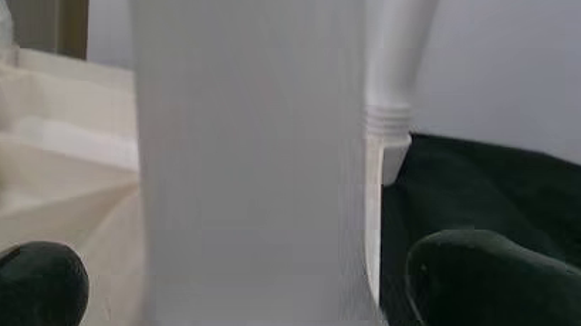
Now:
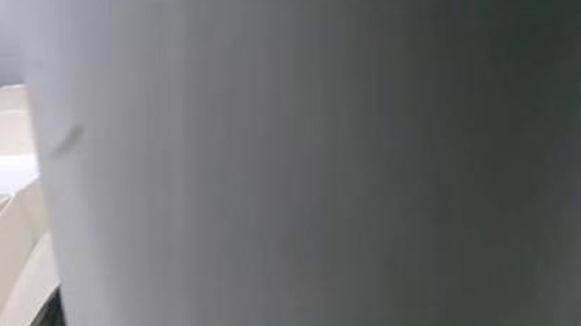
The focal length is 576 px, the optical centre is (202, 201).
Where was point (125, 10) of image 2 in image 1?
out of view
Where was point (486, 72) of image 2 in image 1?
out of view
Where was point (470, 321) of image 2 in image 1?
out of view
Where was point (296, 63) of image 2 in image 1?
out of view
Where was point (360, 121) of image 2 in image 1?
out of view
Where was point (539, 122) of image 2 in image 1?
out of view
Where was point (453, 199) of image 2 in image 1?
out of view
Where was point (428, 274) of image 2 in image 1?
out of view
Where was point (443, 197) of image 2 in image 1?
out of view
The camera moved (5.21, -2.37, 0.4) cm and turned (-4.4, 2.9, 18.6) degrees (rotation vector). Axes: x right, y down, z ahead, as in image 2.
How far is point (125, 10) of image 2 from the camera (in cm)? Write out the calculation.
Match in image 1: out of view, so can't triangulate
Depth ≈ 4.8 cm
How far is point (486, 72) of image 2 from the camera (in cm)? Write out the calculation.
Match in image 1: out of view, so can't triangulate
Depth ≈ 4.4 cm
